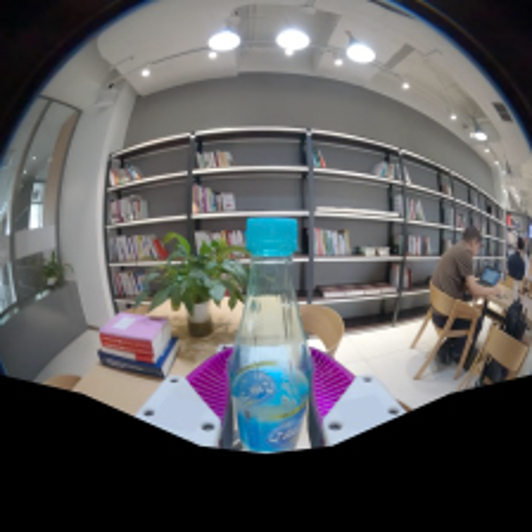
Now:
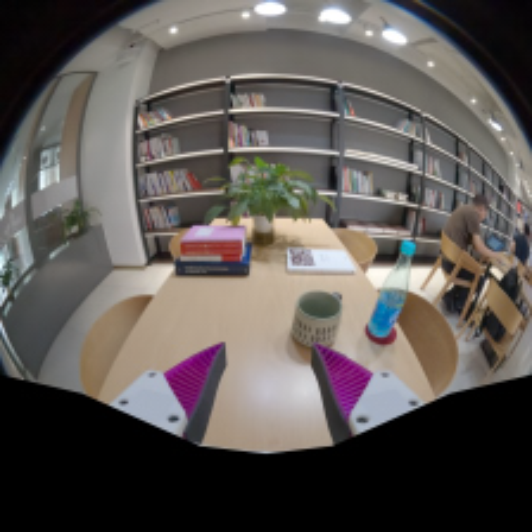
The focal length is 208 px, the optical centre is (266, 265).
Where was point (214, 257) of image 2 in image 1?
[129, 354]
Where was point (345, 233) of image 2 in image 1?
[310, 310]
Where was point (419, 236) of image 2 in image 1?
[405, 290]
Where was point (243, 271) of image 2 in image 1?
[157, 373]
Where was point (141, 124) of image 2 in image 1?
[112, 182]
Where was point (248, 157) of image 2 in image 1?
[215, 224]
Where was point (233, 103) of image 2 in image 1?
[199, 163]
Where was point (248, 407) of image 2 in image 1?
out of view
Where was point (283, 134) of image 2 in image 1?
[251, 196]
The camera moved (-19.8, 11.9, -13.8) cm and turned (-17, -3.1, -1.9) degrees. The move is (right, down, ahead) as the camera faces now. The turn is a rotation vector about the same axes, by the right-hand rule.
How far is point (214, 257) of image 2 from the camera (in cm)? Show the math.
In image 1: (129, 354)
Lens distortion: too large to triangulate
Depth by eye ≈ 65.0 cm
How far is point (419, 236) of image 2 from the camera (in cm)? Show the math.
In image 1: (405, 290)
Lens distortion: too large to triangulate
Depth by eye ≈ 207.3 cm
